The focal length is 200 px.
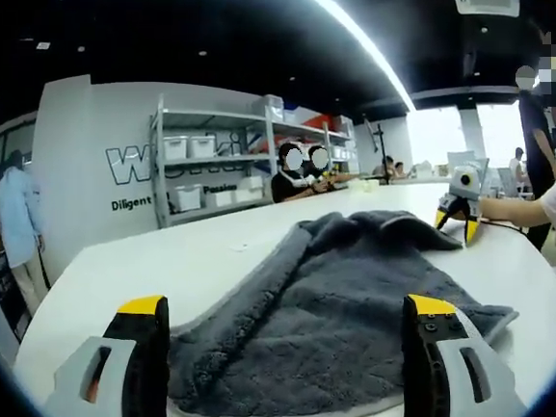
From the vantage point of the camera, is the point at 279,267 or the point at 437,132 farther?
the point at 437,132

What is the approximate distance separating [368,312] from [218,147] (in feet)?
9.856

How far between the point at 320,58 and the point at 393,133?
3.793m

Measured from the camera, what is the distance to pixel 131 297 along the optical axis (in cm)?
22.6

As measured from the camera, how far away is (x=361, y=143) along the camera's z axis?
17.794 feet

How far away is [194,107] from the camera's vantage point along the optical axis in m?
2.518

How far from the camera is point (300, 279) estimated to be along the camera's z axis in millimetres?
233

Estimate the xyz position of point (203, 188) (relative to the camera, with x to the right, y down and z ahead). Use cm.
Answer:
(-102.3, -27.9, 268.6)

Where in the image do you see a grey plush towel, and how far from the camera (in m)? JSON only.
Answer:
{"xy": [329, 297], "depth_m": 0.182}

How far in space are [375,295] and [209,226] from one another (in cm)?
70.5

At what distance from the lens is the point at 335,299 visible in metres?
0.174

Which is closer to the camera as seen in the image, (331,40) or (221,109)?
(331,40)

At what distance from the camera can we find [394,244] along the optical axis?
0.262 metres

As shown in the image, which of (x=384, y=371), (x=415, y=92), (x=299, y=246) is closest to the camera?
(x=384, y=371)

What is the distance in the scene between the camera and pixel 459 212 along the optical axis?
305 millimetres

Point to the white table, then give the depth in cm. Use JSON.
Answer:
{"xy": [165, 268], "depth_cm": 34.8}

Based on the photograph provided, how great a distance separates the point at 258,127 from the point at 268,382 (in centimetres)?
326.8

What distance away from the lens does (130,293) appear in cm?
23.7

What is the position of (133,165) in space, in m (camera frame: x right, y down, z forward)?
(-1.745, -0.524, 1.980)
